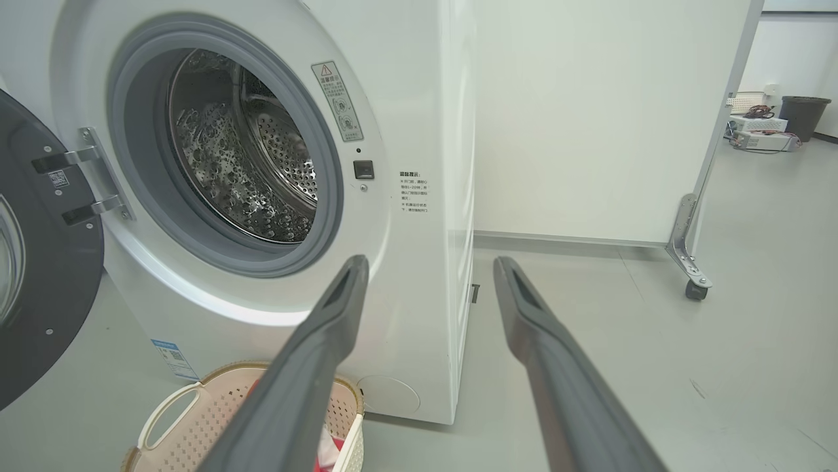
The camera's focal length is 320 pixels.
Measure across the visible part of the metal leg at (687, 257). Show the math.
Actual size ≈ 25.7 cm
Opposite edges: (679, 206), (694, 299)
Size in the image = √((694 - 679)² + (299 - 206)²) = 94 px
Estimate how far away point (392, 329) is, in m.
0.45
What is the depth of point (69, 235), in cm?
41.0
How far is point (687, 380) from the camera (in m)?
0.61
